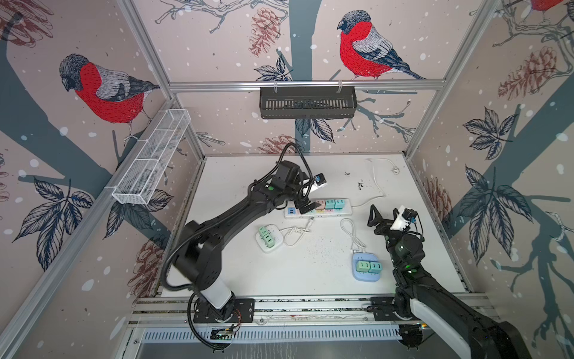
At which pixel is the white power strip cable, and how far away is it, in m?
(372, 188), 1.083 m
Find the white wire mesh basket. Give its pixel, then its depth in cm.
(147, 162), 77.8 cm
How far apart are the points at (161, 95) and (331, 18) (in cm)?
75.8
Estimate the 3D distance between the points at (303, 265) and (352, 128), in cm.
72.7
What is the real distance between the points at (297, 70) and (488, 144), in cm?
75.1
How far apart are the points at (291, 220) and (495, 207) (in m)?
0.72
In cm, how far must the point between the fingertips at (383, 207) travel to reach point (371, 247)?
18.5
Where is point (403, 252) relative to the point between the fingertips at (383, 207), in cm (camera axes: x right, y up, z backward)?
-1.8, -10.3, 18.4
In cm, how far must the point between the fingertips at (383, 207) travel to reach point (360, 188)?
27.0
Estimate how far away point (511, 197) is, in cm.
65.4
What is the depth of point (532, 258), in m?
0.61
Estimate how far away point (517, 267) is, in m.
0.65
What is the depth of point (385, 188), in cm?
108.0
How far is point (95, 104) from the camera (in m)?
0.64
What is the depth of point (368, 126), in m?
1.15
